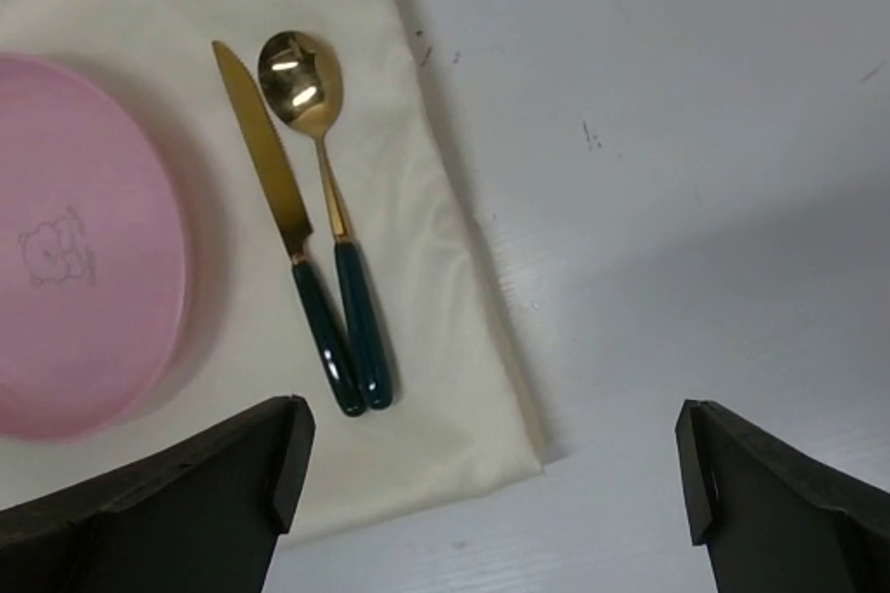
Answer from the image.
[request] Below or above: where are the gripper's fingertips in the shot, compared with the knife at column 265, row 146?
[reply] below
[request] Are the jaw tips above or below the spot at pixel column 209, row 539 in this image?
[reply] above
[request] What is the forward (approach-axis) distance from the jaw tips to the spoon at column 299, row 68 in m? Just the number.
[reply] 0.215
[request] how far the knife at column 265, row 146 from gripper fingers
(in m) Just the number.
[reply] 0.247
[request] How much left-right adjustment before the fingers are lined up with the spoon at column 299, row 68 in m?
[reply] left by 0.098
